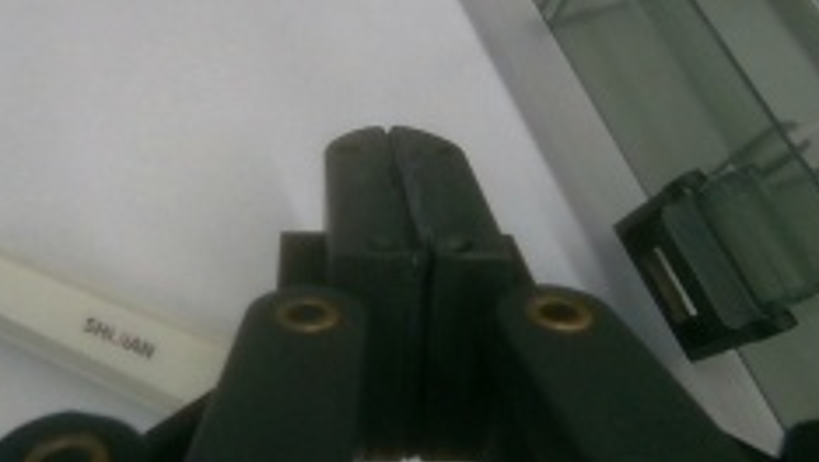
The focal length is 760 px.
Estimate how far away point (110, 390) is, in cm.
12.6
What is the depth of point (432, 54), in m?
0.157
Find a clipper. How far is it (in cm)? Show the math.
Position in the image: (75, 316)
Endpoints: (59, 361), (88, 290)
Size in pixels = √((88 - 59)² + (361 - 290)²) = 77 px
Actual size ≈ 1.2 cm
Depth = focal length · actual size / size in pixels = 760 · 1.2 / 77 = 11.8 cm
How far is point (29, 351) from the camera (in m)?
0.128
